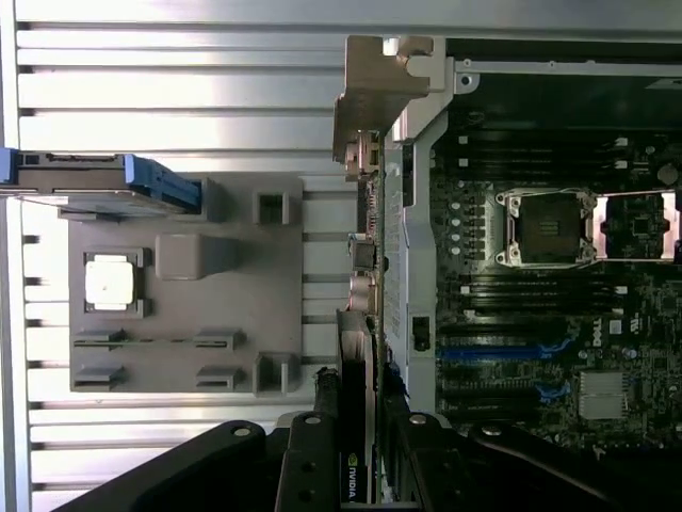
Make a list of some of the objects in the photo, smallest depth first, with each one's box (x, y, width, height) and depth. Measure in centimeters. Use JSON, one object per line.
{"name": "silver CPU chip", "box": [85, 255, 49, 55], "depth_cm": 37.6}
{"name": "computer motherboard", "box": [431, 112, 251, 347], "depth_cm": 39.4}
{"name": "silver CPU chip", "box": [579, 371, 45, 49], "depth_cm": 39.5}

